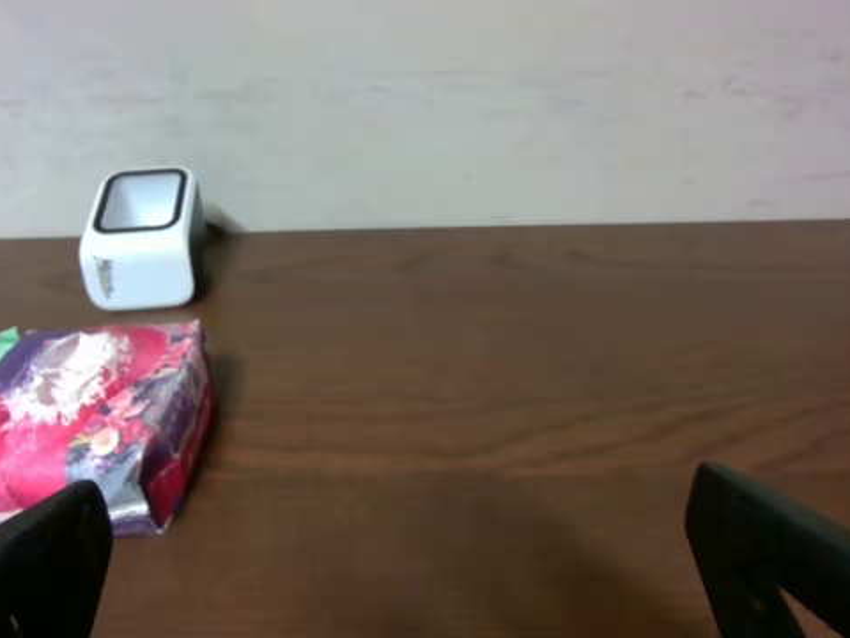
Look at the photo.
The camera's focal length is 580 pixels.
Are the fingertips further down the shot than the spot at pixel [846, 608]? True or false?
False
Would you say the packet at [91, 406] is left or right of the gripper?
left
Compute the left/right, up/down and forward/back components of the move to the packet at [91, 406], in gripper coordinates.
15.0 cm left; 9.0 cm down; 17.1 cm forward
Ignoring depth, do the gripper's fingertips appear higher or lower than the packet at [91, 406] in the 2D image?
Lower
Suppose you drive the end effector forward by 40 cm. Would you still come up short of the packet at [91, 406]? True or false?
False
